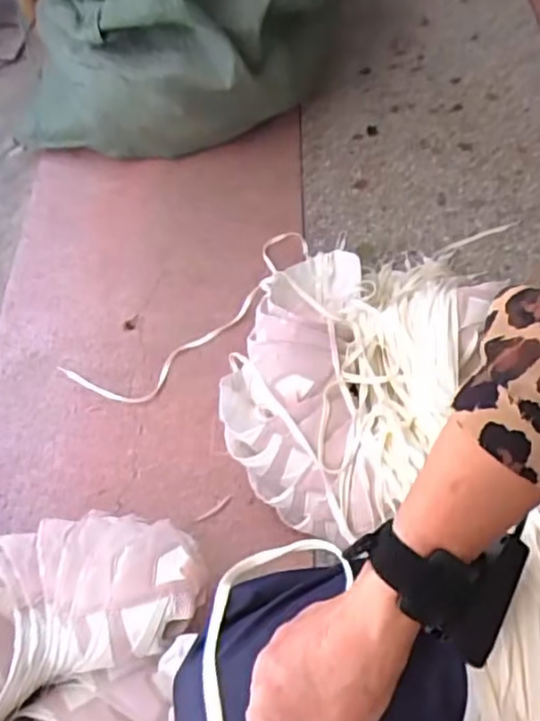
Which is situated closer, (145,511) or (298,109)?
(145,511)

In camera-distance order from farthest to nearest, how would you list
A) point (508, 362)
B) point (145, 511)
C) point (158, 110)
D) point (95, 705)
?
point (158, 110), point (145, 511), point (95, 705), point (508, 362)

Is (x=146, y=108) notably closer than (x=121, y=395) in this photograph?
No

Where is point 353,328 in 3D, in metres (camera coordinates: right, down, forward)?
(0.116, -0.044, 0.905)

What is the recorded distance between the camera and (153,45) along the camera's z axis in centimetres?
104.8

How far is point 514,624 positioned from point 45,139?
1.256 metres

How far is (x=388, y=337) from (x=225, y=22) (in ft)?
1.855

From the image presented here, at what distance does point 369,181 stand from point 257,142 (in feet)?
0.740

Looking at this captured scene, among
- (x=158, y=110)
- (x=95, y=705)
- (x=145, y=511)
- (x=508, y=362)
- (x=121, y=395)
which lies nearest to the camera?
(x=508, y=362)

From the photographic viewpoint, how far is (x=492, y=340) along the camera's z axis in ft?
0.988

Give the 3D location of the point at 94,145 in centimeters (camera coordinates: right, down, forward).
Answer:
(-32.5, -40.4, 129.0)

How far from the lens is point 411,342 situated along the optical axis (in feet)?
2.771

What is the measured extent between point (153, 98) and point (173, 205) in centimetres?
19.1

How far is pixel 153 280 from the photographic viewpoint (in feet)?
3.886

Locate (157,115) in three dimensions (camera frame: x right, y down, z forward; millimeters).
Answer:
(-190, -422, 1174)

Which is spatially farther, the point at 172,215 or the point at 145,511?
the point at 172,215

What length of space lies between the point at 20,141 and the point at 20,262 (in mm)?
296

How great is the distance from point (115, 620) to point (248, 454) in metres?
0.251

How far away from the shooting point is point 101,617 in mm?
679

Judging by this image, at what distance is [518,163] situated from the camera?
1.232 meters

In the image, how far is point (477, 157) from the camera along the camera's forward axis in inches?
49.27

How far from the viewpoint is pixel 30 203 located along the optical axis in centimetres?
132.0

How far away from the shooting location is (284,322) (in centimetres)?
89.1
